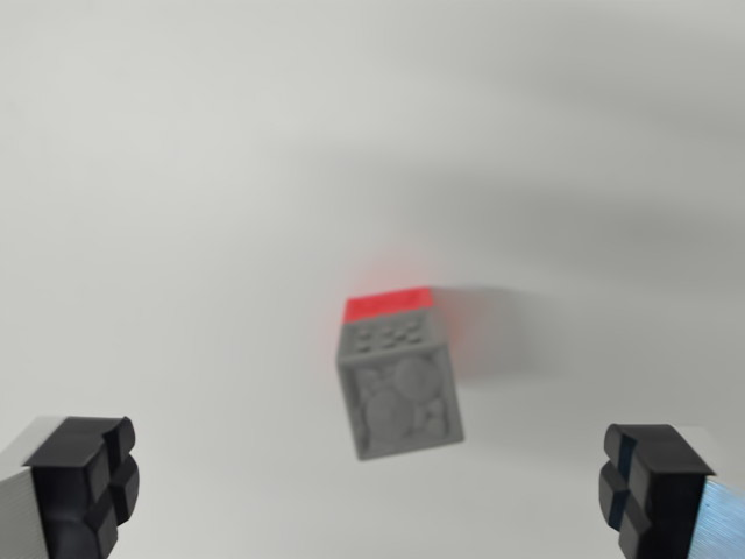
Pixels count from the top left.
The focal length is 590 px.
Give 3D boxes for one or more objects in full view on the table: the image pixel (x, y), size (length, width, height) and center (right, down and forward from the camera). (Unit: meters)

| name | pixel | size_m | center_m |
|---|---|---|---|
| gray and red block | [395, 365] | [0.054, 0.052, 0.104] | [0.014, 0.044, 0.328] |

